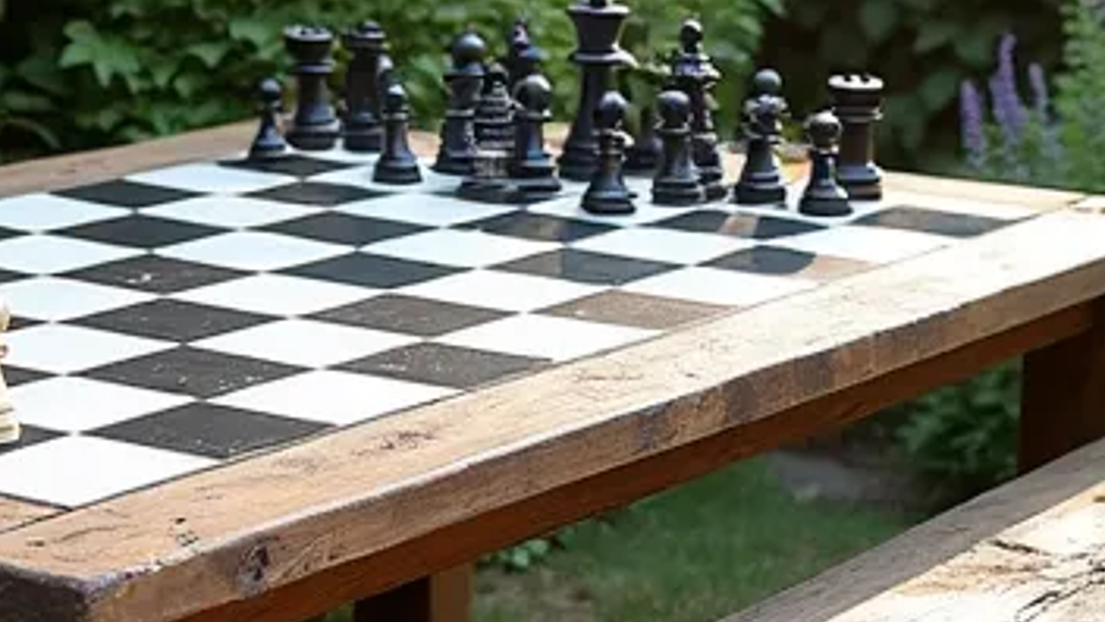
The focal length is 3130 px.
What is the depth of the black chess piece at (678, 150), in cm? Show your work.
Edges: (662, 91), (681, 207)
Actual size ≈ 16.1 cm
Size in pixels = √((681 − 662)² + (207 − 91)²) = 118 px
Depth = focal length × actual size / size in pixels = 3130 × 16.1 / 118 = 427.1 cm
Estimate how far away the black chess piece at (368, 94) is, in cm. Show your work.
Edges: (370, 18), (363, 154)
Actual size ≈ 20.0 cm
Size in pixels = √((370 − 363)² + (154 − 18)²) = 136 px
Depth = focal length × actual size / size in pixels = 3130 × 20.0 / 136 = 460.3 cm
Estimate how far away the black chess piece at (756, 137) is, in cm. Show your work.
Edges: (759, 69), (759, 205)
Actual size ≈ 18.7 cm
Size in pixels = 205 − 69 = 136 px
Depth = focal length × actual size / size in pixels = 3130 × 18.7 / 136 = 430.4 cm
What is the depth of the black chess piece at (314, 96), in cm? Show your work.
Edges: (309, 25), (312, 151)
Actual size ≈ 18.7 cm
Size in pixels = √((312 − 309)² + (151 − 25)²) = 126 px
Depth = focal length × actual size / size in pixels = 3130 × 18.7 / 126 = 464.5 cm
